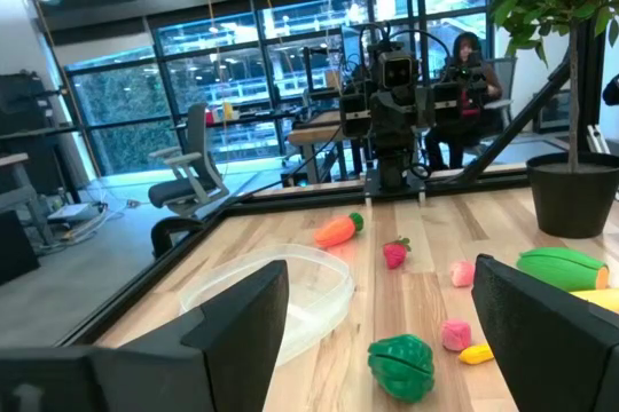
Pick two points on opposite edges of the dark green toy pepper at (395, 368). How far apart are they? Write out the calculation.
Physical size ≈ 4.8 cm
Edges: (371, 368), (433, 368)
Size in pixels = 433 − 371 = 62 px
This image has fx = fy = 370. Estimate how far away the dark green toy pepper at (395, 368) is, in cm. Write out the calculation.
Depth = focal length × physical size ÷ size in pixels = 370 × 4.8 ÷ 62 = 28.6 cm
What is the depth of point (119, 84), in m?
4.514
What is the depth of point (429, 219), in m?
0.647
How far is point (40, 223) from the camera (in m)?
3.218
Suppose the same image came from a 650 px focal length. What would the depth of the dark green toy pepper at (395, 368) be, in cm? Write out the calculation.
Depth = focal length × physical size ÷ size in pixels = 650 × 4.8 ÷ 62 = 50.3 cm
